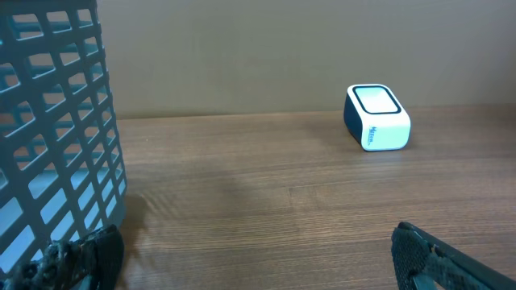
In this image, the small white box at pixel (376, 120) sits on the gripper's right.
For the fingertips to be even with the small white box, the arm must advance 35.3 centimeters.
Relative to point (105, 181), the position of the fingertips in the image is lower.
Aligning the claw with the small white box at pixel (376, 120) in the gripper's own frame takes 20.1 centimeters to the right and 8.7 centimeters down.
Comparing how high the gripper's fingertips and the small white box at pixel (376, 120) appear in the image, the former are lower.
